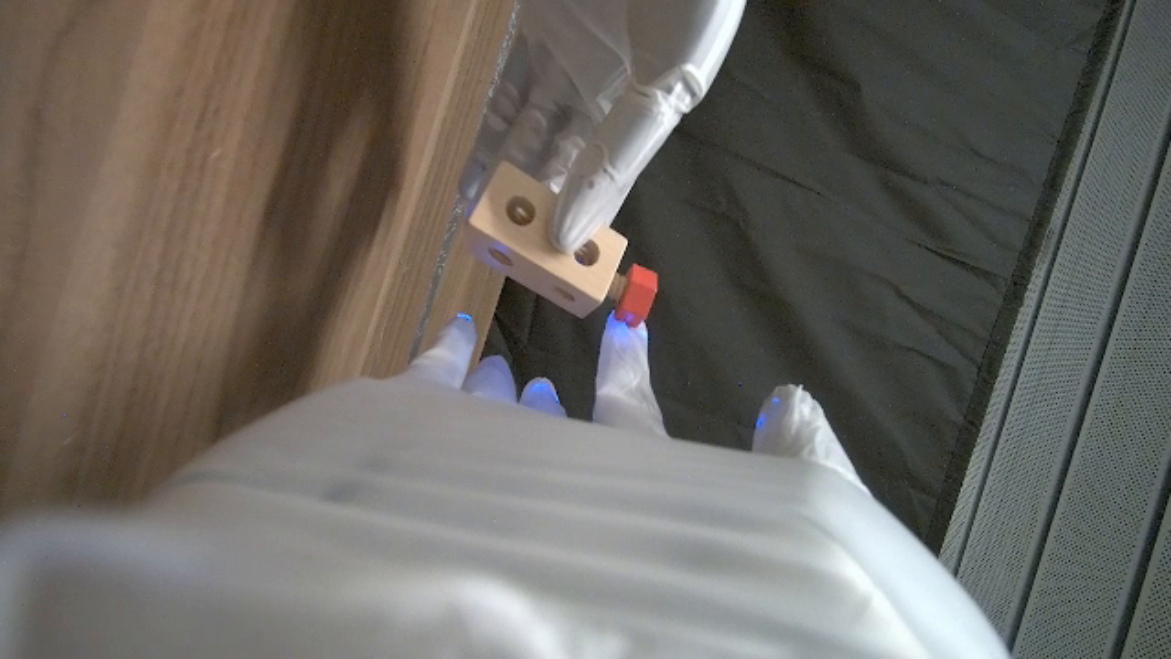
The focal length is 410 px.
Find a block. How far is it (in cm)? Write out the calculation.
Position in the image: (544, 240)
Edges: (478, 201), (610, 286)
Apparent size = √((610 - 478)² + (286 - 201)²) = 157 px
Actual size ≈ 5.1 cm
Depth = focal length · actual size / apparent size = 410 · 5.1 / 157 = 13.3 cm
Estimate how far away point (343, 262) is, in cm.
24.0
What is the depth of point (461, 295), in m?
0.461
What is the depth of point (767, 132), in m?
0.654
